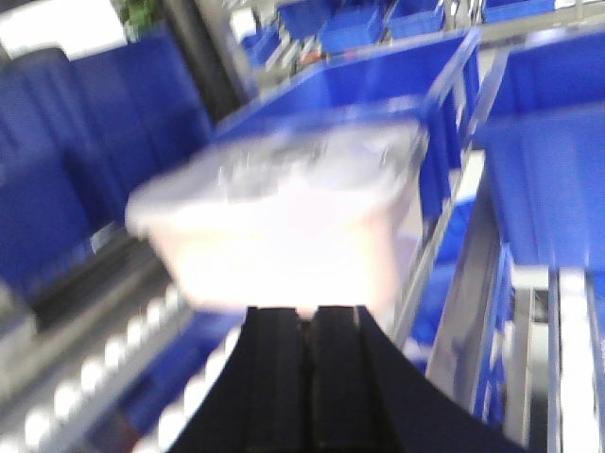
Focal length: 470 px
Q: Guess how far the surface at (67, 127) is from the lens. Reply in plain English.
A: The photo places the surface at (67, 127) at a depth of 80.4 centimeters.
Q: Nearer to camera: the surface at (91, 201), or the surface at (132, 301)? Reply in plain English.
A: Weighing the surface at (91, 201) against the surface at (132, 301) for camera distance, the nearer is the surface at (132, 301).
Q: Find the distance between the surface at (477, 254) and the camera. Reply in plain English.
A: The distance between the lens and the surface at (477, 254) is 52.7 centimeters.
